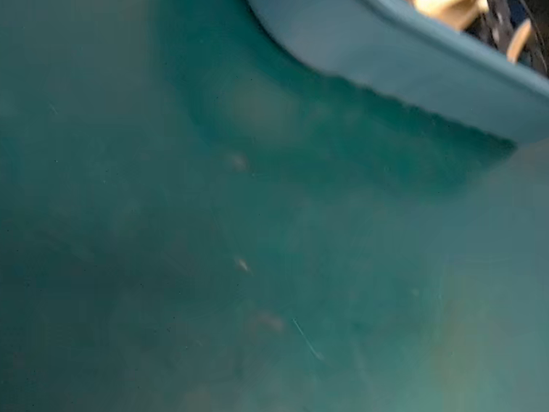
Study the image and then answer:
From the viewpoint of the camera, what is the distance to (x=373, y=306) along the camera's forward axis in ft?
0.718

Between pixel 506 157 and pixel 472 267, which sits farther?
pixel 506 157

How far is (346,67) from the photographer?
21.8 centimetres

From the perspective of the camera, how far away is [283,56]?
0.754ft

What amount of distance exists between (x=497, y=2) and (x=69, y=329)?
0.219m

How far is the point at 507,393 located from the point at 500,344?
1.05 inches

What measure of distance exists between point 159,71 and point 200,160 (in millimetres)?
32

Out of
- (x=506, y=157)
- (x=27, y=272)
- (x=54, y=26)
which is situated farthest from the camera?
(x=506, y=157)

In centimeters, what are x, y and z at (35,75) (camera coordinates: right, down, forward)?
(-6.9, -3.6, 18.6)

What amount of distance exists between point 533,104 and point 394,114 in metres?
0.070

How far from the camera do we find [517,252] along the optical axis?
0.900 feet

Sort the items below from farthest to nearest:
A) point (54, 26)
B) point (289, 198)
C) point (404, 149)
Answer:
point (404, 149), point (289, 198), point (54, 26)

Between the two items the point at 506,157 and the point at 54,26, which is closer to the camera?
the point at 54,26

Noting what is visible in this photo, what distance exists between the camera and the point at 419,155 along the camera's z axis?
0.833ft

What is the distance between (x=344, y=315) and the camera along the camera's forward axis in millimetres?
211

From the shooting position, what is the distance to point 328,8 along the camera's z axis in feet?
0.619

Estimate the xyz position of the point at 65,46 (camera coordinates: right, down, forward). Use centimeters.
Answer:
(-6.2, -4.6, 19.2)

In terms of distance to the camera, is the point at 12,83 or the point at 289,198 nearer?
the point at 12,83

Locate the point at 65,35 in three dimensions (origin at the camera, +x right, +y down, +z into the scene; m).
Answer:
(-0.062, -0.049, 0.193)

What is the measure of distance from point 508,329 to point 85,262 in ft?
0.701

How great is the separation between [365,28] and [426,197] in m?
0.093

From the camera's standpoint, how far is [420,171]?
9.88 inches

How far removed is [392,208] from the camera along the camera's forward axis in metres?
0.237
